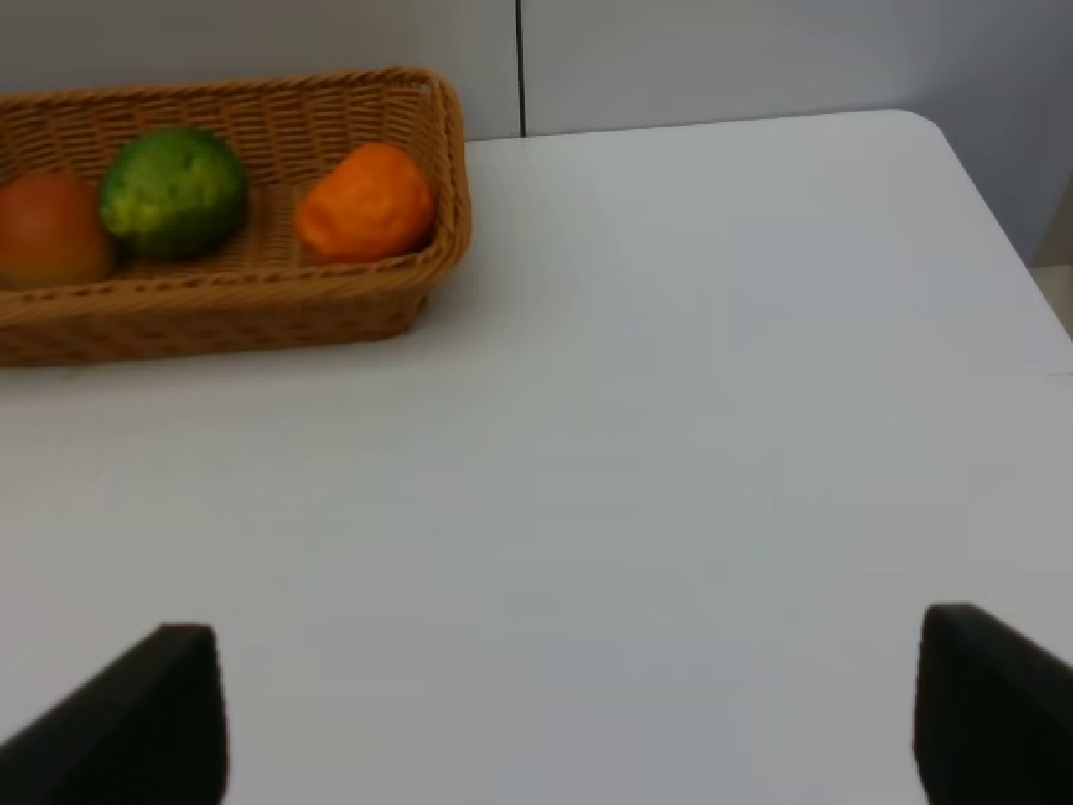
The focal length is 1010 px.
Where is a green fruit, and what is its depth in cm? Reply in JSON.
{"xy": [173, 197], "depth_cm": 55.2}
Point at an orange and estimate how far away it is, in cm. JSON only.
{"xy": [371, 210], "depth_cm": 51.4}
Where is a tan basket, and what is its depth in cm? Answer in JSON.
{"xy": [259, 294], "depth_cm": 48.6}
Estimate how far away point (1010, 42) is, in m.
0.69
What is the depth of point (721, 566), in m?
0.45
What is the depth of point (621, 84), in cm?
68.0
